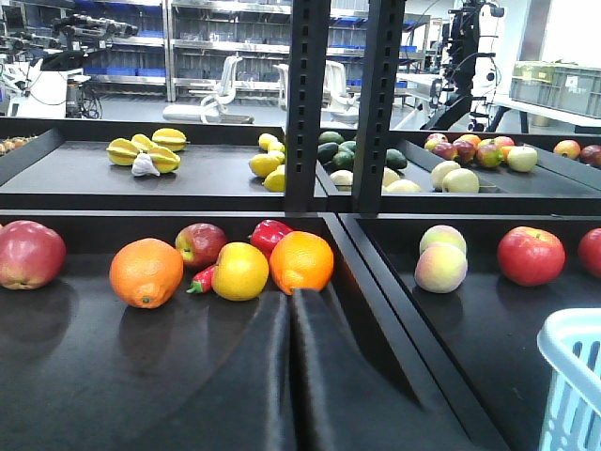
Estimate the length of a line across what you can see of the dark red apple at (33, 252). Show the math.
Real size ≈ 9.2 cm
Edges: (33, 222), (33, 288)
Size in pixels = 288 − 222 = 66 px
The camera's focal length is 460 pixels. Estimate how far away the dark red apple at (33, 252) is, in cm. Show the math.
Depth = focal length × real size / size in pixels = 460 × 9.2 / 66 = 64.1 cm
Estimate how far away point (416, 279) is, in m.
0.713
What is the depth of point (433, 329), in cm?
55.2
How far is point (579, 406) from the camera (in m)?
0.334
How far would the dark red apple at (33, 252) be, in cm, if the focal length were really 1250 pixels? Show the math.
Depth = focal length × real size / size in pixels = 1250 × 9.2 / 66 = 174.2 cm
